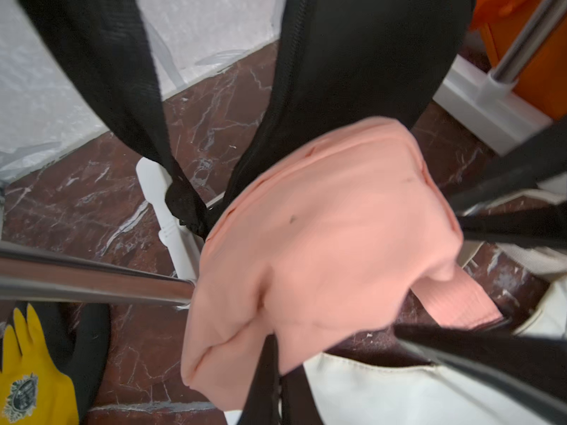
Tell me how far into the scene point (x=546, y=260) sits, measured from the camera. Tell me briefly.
9 inches from the camera.

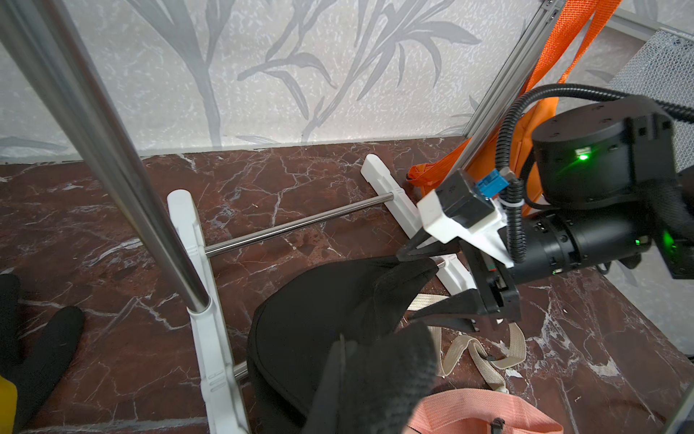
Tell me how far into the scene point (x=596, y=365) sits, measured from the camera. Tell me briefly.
16 inches from the camera.

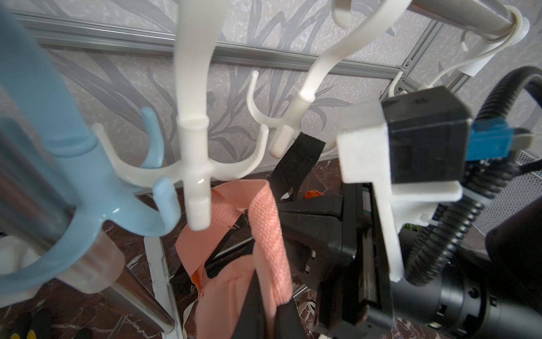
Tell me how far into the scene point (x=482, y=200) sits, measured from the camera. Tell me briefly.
3 inches from the camera.

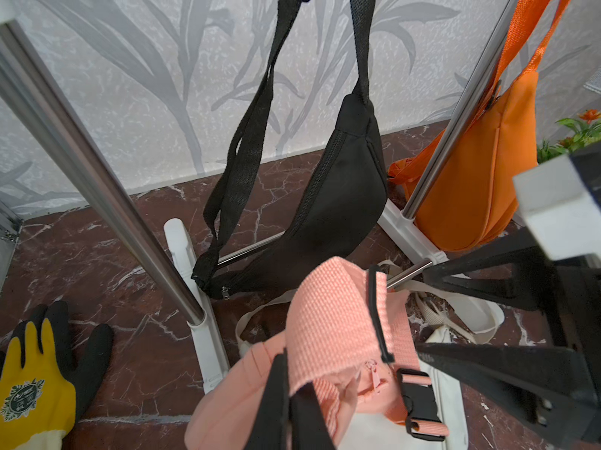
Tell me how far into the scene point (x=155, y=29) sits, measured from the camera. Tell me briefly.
16 inches from the camera.

